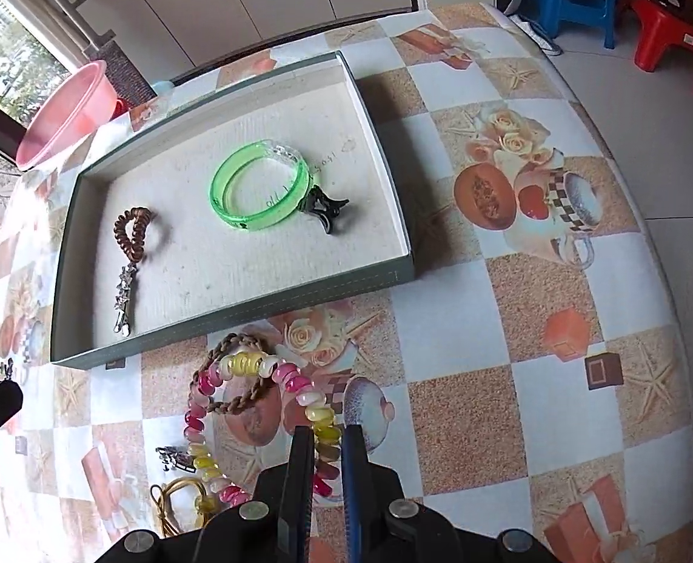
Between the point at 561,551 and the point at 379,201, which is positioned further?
the point at 379,201

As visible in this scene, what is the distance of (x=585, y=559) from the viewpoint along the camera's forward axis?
140 mm

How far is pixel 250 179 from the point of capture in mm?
283

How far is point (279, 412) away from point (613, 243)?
0.247 metres

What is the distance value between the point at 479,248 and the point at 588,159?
0.124 m

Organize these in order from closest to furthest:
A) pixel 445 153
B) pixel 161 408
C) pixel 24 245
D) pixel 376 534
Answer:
pixel 376 534 < pixel 161 408 < pixel 445 153 < pixel 24 245

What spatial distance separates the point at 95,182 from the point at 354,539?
41.8 centimetres

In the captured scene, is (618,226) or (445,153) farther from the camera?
(445,153)

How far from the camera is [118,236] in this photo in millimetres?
279

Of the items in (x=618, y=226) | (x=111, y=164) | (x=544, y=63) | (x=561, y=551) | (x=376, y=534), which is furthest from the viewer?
(x=111, y=164)

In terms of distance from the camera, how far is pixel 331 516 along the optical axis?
0.606ft

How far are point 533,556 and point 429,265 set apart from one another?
191 millimetres

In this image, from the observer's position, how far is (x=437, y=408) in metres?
0.198

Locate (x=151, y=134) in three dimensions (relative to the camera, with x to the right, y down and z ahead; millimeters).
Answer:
(-184, -151, 309)

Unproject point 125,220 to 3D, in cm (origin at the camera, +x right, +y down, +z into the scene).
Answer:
(-19.4, -6.2, 28.9)

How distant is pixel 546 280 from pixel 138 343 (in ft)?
0.906

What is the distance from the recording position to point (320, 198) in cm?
23.6

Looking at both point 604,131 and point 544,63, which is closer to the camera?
point 604,131

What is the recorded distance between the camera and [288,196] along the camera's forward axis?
248 millimetres

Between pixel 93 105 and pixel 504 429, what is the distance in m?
1.095

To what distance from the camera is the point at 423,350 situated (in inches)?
8.34

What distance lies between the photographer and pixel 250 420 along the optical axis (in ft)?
0.711

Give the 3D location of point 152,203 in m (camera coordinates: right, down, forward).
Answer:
(-0.175, -0.077, 0.305)
